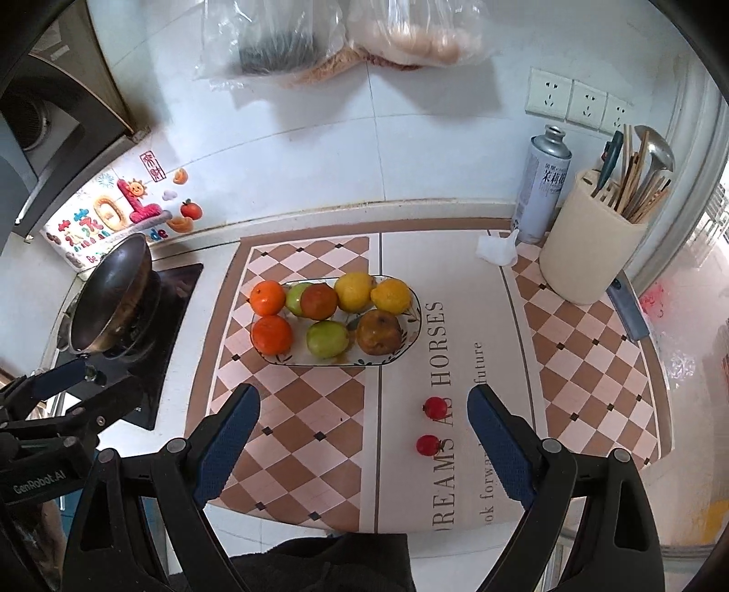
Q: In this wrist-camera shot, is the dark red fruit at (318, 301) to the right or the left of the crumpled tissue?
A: left
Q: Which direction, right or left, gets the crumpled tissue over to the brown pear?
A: left
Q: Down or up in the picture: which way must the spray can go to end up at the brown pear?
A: down
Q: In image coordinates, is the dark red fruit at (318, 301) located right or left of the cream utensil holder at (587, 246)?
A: left
